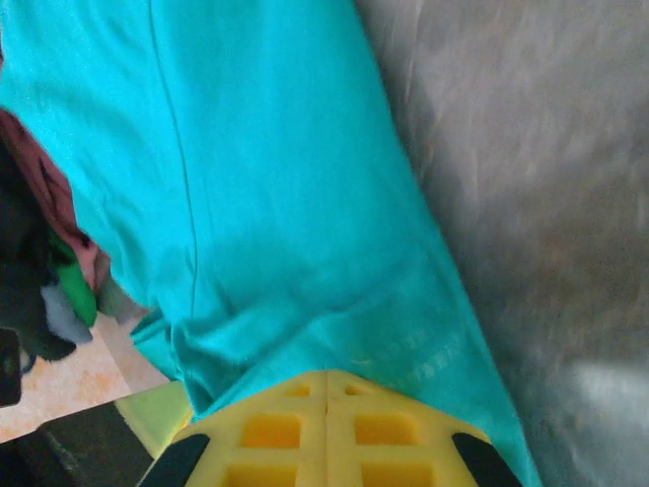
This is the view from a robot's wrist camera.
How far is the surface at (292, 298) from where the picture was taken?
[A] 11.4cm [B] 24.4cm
A
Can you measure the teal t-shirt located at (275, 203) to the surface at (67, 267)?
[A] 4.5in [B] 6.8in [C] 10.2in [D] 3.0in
C
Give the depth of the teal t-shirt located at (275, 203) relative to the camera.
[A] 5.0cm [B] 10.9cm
B
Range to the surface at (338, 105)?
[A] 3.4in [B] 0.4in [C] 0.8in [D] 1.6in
A
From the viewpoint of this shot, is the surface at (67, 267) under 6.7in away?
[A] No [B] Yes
A
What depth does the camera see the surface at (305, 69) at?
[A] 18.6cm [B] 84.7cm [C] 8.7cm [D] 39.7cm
C
